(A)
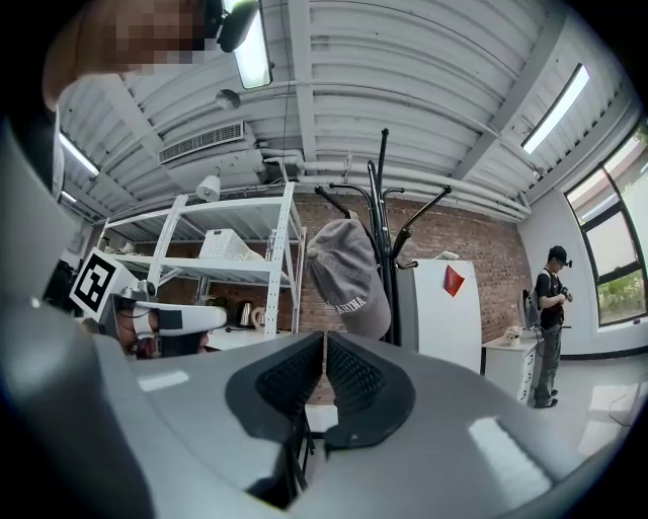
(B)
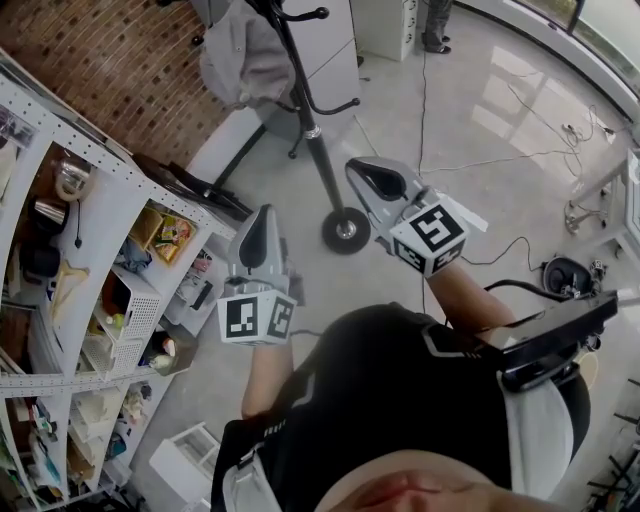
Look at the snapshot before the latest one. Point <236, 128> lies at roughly one hundred centimetres from the camera.
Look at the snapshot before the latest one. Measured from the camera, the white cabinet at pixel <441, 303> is seventy-four centimetres away.
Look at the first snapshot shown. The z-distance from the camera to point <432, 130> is one hundred eleven centimetres.
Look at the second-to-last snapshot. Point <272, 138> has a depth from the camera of one hundred thirty-five centimetres.
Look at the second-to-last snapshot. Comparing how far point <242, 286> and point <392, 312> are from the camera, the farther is point <242, 286>.
